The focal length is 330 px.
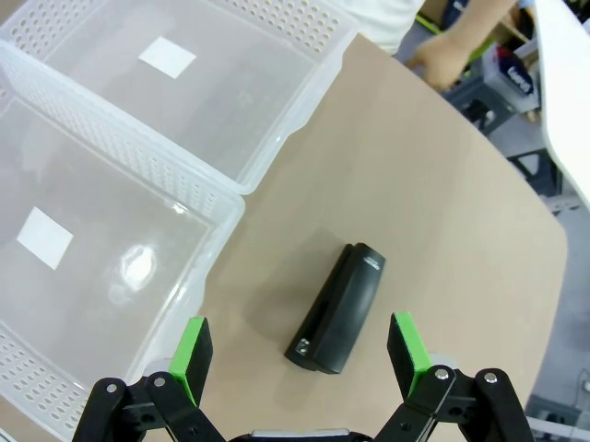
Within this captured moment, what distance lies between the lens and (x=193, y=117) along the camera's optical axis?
0.944 ft

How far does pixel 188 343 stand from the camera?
0.382 ft

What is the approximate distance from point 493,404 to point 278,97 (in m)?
0.311

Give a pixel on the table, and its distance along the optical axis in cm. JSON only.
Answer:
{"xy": [442, 175], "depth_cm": 36.6}

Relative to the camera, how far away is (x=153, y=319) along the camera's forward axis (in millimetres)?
251

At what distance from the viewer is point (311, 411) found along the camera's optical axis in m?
0.278

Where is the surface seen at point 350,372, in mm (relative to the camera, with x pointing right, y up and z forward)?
(52, -138, 295)

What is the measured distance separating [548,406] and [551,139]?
5.696 feet

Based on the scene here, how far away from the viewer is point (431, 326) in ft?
1.078

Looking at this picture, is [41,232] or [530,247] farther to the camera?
[530,247]

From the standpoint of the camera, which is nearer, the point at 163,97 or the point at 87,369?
the point at 87,369

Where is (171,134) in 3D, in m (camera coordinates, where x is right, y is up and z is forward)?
(-0.112, 0.083, 0.279)

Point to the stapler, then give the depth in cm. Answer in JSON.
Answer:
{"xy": [340, 308], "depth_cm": 25.4}

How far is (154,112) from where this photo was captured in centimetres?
27.7

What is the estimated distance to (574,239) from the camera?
1830mm

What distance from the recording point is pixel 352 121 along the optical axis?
1.117 feet

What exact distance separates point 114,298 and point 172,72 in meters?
0.217

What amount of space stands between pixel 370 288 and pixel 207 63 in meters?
0.264

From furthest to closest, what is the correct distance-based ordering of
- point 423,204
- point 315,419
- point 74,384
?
point 423,204 → point 315,419 → point 74,384
